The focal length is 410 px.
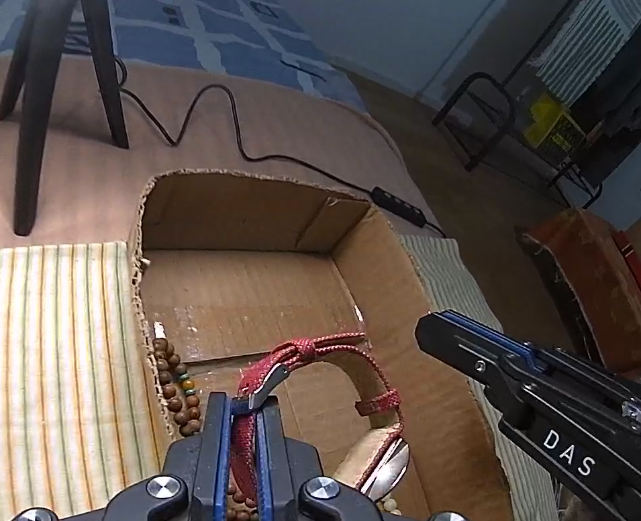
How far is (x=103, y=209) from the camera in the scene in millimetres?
251

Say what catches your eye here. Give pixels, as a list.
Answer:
- clothes rack [595,80]

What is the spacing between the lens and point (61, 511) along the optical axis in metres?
0.13

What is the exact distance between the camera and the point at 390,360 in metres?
0.27

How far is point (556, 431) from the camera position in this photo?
0.10m

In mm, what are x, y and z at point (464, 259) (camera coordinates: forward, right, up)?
(1214, 441, 10)

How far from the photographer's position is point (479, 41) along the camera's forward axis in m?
1.77

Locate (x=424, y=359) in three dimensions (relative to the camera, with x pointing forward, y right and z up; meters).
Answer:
(0.256, 0.068, -0.061)

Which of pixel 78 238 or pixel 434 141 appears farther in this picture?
pixel 434 141

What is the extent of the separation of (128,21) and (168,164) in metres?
0.34

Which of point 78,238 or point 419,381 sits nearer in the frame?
point 78,238

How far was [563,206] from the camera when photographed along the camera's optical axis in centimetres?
257.7

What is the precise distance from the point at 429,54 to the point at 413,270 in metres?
1.88

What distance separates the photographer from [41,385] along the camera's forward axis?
0.16m

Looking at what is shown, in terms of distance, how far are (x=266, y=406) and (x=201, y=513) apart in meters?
0.05

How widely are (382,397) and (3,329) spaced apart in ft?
0.61

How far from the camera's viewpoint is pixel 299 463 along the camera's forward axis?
0.283 ft

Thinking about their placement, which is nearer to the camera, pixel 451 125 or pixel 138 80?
pixel 138 80
